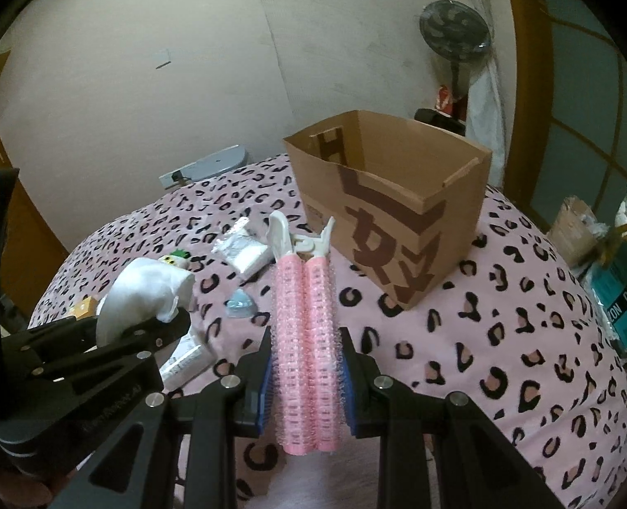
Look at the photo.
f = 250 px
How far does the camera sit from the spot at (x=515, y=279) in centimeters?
27.7 cm
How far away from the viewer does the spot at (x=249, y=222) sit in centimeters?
46.7 cm
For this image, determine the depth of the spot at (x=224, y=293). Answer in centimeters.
36.0 cm
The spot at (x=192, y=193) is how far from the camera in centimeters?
65.1 cm
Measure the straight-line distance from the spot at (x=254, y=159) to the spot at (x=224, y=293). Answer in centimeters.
111.7 cm
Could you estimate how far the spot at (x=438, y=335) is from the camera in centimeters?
25.9 cm
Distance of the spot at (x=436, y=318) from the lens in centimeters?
27.4 cm
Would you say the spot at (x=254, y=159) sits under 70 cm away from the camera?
nope
